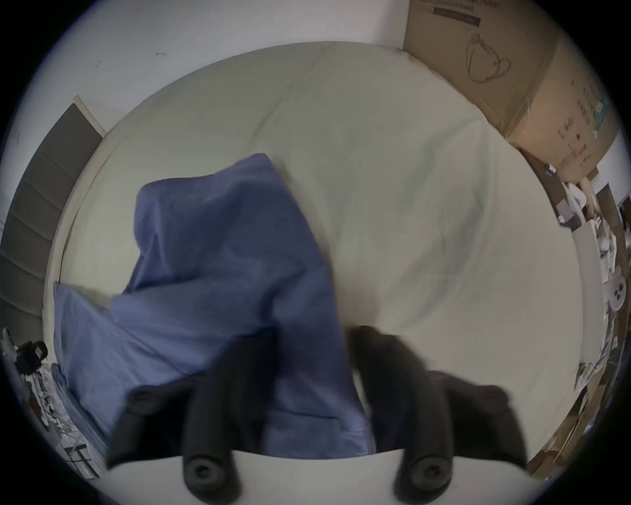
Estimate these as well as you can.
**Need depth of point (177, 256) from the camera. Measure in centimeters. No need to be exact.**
Approx. 12 centimeters.

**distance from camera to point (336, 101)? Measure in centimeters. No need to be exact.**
Approx. 17 centimeters.

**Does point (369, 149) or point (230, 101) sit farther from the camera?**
Point (230, 101).

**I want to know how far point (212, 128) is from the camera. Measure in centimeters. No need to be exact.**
Approx. 17 centimeters.

